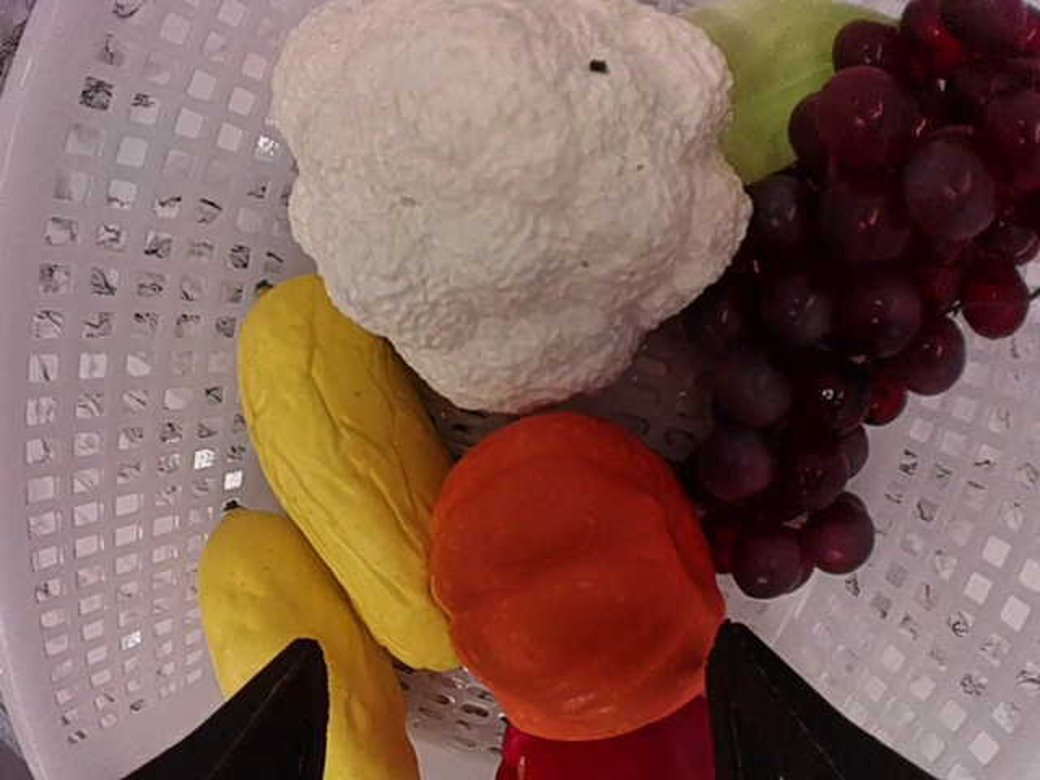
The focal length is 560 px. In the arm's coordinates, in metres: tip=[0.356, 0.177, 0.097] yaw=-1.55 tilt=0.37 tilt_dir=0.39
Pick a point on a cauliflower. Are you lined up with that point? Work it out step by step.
Cauliflower: at (517, 194)
Going straight down, the gripper lands at: (516, 655)
Offset right in the picture ≈ 0.000 m
Offset up in the picture ≈ 0.084 m
Picture right, in the arm's axes = (cos(yaw), sin(yaw)) = (cos(-1.55), sin(-1.55)) = (0.021, -1.000)
Picture up, in the arm's axes = (-sin(yaw), cos(yaw)) = (1.000, 0.021)
Move = offset right · picture right + offset up · picture up = 0.000 · (0.021, -1.000) + 0.084 · (1.000, 0.021) = (0.084, 0.002) m
Target = tip + move = (0.356, 0.177) + (0.084, 0.002) = (0.440, 0.179) m
Distance to move = √(0.084² + 0.002²) = 0.084 m
Lined up (within 0.02 m)? 0.084 ≥ 0.02, so no
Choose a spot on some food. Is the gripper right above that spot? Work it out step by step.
Food: at (355, 462)
Going straight down, the gripper lands at: (516, 655)
Offset right in the picture ≈ -0.043 m
Offset up in the picture ≈ 0.029 m
Picture right, in the arm's axes = (cos(yaw), sin(yaw)) = (cos(-1.55), sin(-1.55)) = (0.021, -1.000)
Picture up, in the arm's axes = (-sin(yaw), cos(yaw)) = (1.000, 0.021)
Move = offset right · picture right + offset up · picture up = -0.043 · (0.021, -1.000) + 0.029 · (1.000, 0.021) = (0.028, 0.044) m
Target = tip + move = (0.356, 0.177) + (0.028, 0.044) = (0.384, 0.221) m
Distance to move = √(0.028² + 0.044²) = 0.052 m
Lined up (within 0.02 m)? 0.052 ≥ 0.02, so no
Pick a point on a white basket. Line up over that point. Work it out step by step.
White basket: at (147, 182)
Going straight down, the gripper lands at: (516, 655)
Offset right in the picture ≈ -0.088 m
Offset up in the picture ≈ 0.098 m
Picture right, in the arm's axes = (cos(yaw), sin(yaw)) = (cos(-1.55), sin(-1.55)) = (0.021, -1.000)
Picture up, in the arm's axes = (-sin(yaw), cos(yaw)) = (1.000, 0.021)
Move = offset right · picture right + offset up · picture up = -0.088 · (0.021, -1.000) + 0.098 · (1.000, 0.021) = (0.096, 0.090) m
Target = tip + move = (0.356, 0.177) + (0.096, 0.090) = (0.452, 0.267) m
Distance to move = √(0.096² + 0.090²) = 0.132 m
Lined up before moving (within 0.02 m)? 0.132 ≥ 0.02, so no
